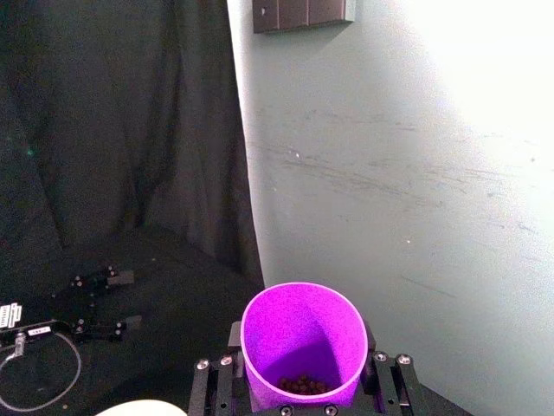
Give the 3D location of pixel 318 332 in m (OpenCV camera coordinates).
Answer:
(0.020, 0.058, 0.160)

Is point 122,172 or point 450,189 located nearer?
point 450,189

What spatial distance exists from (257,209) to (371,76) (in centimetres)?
52.3

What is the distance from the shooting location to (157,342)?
0.53 meters

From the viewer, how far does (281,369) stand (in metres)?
0.17

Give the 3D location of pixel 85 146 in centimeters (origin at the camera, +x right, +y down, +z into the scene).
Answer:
(-43.8, -14.3, 77.5)

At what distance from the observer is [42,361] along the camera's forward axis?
48.4 cm

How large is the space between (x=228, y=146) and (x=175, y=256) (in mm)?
331

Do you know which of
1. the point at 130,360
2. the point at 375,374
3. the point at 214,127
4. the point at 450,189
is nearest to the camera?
the point at 375,374

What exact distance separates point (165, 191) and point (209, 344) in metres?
0.53

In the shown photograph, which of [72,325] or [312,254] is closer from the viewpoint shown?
[72,325]

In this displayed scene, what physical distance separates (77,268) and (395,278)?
701 millimetres

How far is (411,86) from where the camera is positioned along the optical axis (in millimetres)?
628

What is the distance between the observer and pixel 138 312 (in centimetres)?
59.0

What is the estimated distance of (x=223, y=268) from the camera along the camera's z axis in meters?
0.71

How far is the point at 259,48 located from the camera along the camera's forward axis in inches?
34.20

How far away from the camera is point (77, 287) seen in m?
0.44

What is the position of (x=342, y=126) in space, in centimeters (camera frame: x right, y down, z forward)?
(14.7, -18.2, 75.9)

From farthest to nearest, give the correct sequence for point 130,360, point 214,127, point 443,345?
point 214,127 → point 443,345 → point 130,360

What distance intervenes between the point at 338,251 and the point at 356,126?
31.7cm

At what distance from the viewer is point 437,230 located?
26.34 inches

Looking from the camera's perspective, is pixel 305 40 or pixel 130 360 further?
pixel 305 40

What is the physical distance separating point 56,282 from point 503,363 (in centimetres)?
89.9
